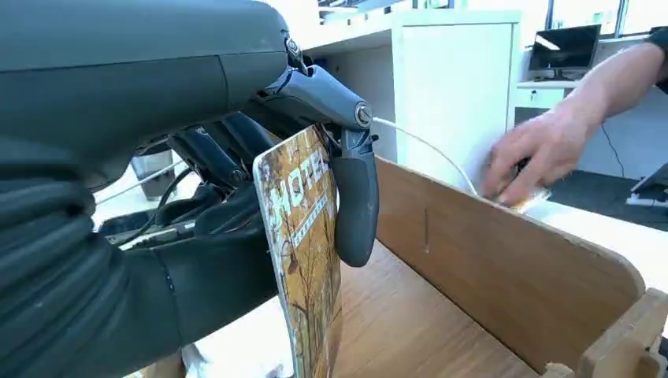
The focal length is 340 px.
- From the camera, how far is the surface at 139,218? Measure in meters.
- 0.528 meters or so.
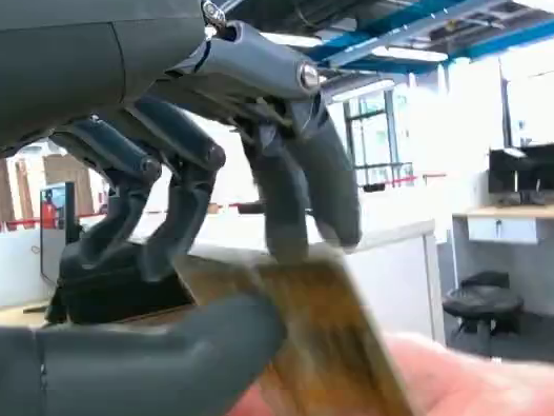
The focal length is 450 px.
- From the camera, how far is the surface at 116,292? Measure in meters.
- 0.709 meters or so.
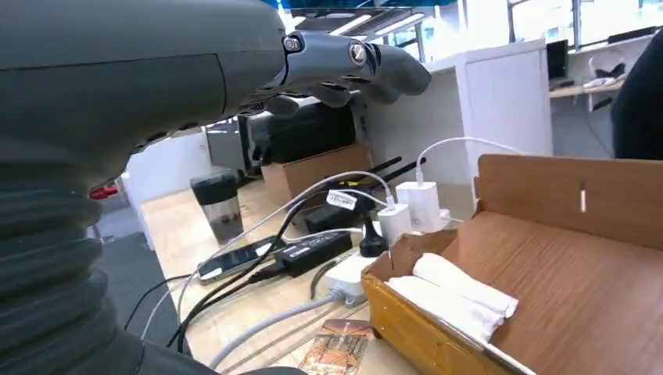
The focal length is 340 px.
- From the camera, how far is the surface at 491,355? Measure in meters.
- 0.181 meters or so.
